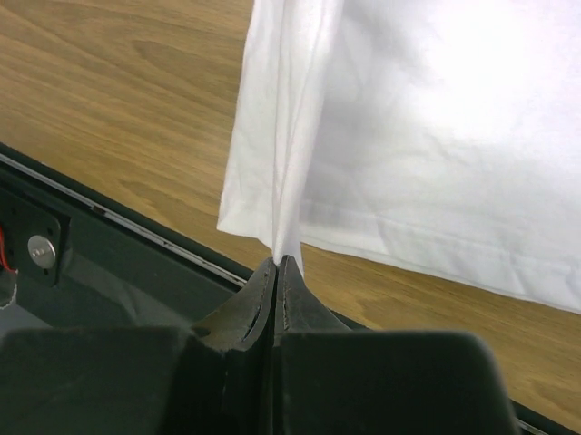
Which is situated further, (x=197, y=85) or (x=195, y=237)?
(x=195, y=237)

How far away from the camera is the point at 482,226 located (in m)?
0.19

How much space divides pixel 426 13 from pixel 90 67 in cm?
21.6

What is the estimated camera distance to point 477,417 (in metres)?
0.03

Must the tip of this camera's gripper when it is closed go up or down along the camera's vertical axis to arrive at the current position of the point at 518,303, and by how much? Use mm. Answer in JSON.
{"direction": "down", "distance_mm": 27}

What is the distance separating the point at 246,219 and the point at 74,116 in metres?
0.15

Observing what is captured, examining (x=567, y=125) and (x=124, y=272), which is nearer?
(x=567, y=125)

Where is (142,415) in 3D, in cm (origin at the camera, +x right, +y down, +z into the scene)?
(-1.2, 1.6, 3.0)

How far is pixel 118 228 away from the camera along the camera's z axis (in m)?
0.28

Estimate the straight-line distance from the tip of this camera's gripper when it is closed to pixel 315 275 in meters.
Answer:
0.09

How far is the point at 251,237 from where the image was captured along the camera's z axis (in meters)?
0.24

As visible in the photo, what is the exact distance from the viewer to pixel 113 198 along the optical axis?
0.27 m

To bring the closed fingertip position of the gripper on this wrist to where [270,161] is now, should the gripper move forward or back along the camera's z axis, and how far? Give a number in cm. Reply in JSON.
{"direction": "forward", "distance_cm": 6.2}

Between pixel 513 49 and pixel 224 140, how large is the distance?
0.16m

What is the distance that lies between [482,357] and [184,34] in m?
0.24

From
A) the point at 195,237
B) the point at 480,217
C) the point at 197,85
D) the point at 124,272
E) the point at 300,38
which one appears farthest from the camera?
the point at 124,272

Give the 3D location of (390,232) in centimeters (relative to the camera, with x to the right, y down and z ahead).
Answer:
(5.7, 0.7, 20.6)

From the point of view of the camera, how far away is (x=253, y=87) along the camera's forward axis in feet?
0.67

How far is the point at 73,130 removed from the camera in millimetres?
264

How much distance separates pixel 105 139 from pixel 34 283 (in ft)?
0.54

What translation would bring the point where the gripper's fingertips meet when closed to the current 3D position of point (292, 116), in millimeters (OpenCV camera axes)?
(5, -69, 22)

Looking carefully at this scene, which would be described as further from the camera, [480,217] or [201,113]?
[201,113]

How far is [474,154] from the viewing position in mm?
183

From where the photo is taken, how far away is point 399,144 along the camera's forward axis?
0.632 feet

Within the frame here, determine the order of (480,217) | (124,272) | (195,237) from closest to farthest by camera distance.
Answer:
(480,217), (195,237), (124,272)

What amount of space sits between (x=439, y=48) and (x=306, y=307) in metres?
0.15

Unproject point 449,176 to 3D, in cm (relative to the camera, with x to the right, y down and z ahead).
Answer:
(8.3, -2.3, 18.9)
